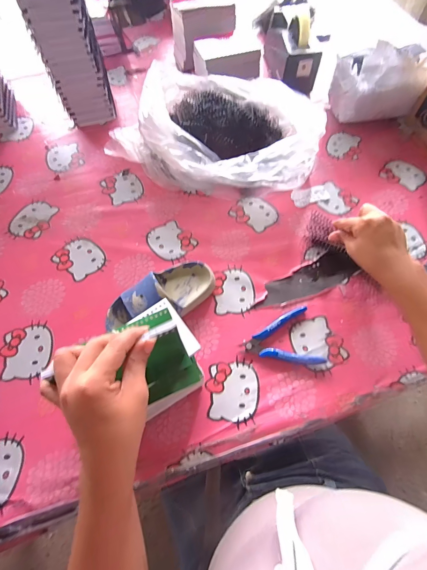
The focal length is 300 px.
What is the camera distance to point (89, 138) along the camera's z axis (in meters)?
0.639

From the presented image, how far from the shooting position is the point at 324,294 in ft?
1.579

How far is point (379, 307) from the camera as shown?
46.7 cm

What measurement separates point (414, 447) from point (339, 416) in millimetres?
1024

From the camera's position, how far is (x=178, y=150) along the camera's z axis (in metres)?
0.503

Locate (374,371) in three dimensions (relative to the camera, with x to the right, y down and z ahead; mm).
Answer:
(232, 124, 429)

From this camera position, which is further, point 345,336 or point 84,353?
point 345,336

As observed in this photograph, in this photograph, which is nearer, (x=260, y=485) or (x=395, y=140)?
(x=260, y=485)

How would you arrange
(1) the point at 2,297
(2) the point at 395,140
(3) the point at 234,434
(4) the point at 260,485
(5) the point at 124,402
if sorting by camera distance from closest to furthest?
(5) the point at 124,402
(3) the point at 234,434
(4) the point at 260,485
(1) the point at 2,297
(2) the point at 395,140

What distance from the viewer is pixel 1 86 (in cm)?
63.4

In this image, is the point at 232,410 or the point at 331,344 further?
the point at 331,344

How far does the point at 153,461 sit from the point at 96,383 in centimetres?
19.4

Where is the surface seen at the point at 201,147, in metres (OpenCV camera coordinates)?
(-0.021, -0.243, 0.526)

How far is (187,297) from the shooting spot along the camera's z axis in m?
0.460

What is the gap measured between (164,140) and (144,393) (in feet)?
1.407

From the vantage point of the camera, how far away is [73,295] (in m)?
0.479

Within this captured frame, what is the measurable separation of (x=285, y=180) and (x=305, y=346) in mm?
291

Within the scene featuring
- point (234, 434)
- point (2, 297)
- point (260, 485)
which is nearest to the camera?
point (234, 434)

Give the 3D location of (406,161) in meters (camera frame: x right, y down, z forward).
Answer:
(0.403, -0.258, 0.623)

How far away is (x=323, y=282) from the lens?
1.612ft

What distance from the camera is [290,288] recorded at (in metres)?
0.485

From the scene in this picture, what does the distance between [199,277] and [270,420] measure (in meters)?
0.231

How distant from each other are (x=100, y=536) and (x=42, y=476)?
6.99 inches
